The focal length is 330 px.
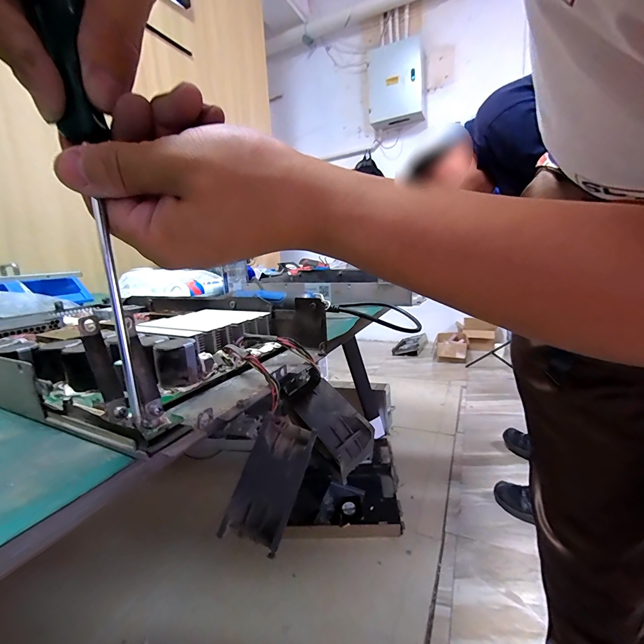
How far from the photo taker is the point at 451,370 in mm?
2309

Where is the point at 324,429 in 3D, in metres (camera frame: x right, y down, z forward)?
(0.002, 0.087, 0.268)

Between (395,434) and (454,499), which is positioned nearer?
(454,499)

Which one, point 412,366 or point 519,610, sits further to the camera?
point 412,366

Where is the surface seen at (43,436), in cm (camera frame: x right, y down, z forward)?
(-16.7, 6.9, 19.9)

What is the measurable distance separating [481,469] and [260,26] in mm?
2780

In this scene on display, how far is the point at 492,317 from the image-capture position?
0.185 m

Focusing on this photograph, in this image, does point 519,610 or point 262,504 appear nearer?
point 262,504

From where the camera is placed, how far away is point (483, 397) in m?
1.857

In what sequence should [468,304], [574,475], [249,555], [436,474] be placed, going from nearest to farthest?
[468,304], [574,475], [249,555], [436,474]

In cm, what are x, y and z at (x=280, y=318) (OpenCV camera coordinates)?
(-4.5, -0.3, 36.1)

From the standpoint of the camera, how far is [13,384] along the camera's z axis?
22.1 centimetres

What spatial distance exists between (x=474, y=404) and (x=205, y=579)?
4.748 ft

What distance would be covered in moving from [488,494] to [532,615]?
15.08 inches

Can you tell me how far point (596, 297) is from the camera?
0.574 ft

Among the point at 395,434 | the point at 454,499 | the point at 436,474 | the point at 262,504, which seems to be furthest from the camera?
the point at 395,434

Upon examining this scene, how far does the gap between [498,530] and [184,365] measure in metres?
1.130

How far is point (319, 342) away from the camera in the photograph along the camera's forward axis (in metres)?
0.334

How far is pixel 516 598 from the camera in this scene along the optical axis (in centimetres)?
79.0

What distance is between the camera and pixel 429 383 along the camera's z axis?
211.4cm

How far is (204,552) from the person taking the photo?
902 mm

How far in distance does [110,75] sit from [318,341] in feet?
0.800

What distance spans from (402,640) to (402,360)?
77.35 inches
